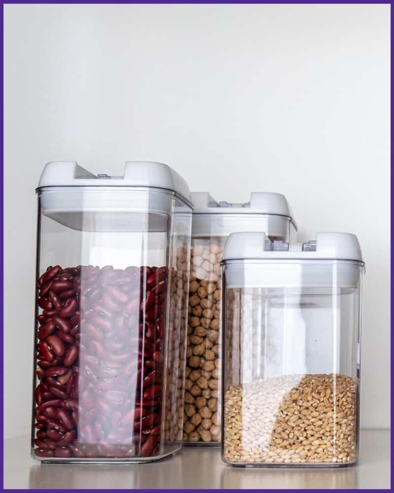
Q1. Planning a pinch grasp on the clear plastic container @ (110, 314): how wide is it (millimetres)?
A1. 97 mm

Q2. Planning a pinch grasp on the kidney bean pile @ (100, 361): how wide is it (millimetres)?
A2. 81 mm

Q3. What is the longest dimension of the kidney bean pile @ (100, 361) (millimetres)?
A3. 124 mm

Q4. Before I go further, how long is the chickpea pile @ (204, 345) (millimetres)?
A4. 146 mm

